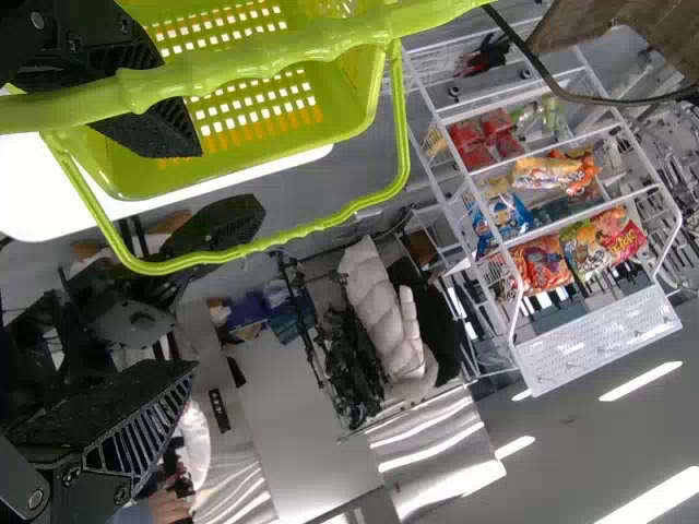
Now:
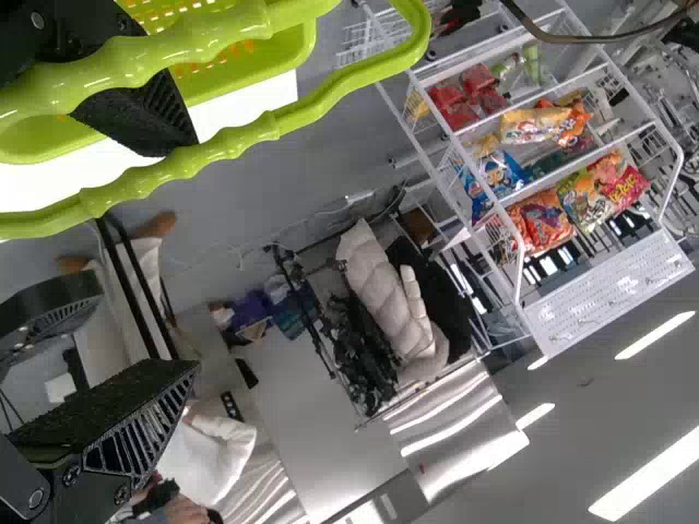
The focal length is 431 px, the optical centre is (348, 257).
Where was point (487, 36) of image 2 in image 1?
[510, 80]
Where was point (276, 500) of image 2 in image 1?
[250, 500]
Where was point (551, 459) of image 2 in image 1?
[525, 492]
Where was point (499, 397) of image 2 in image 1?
[481, 425]
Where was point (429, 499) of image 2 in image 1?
[401, 518]
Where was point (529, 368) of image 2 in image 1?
[513, 399]
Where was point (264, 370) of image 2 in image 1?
[254, 371]
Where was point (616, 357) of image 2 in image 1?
[600, 398]
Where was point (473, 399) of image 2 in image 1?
[455, 422]
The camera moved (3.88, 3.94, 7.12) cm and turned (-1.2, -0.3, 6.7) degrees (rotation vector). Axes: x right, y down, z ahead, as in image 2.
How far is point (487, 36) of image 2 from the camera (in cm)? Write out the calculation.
In image 1: (510, 80)
Lens distortion: small
Corrected for the turn = (510, 80) rotated by (1.2, 0.3, -6.7) degrees = (492, 51)
Disparity in y = 51 - 36 = 15 px
Pixels from centre = 51 - 257 = -206 px
Depth = (focal length · move down - pixels from centre · move ahead) / disparity = (431 · 3.94 - (-206) · 7.12) / 15 = (1698.14 - (-1466.72)) / 15 = 3164.86 / 15 = 211.0 cm
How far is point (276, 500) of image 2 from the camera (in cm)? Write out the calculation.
In image 1: (250, 500)
Lens distortion: small
Corrected for the turn = (250, 500) rotated by (1.2, 0.3, -6.7) degrees = (282, 497)
Disparity in x = 282 - 276 = 6 px, too small to triangulate
Estimated depth ≈ 335.3 cm
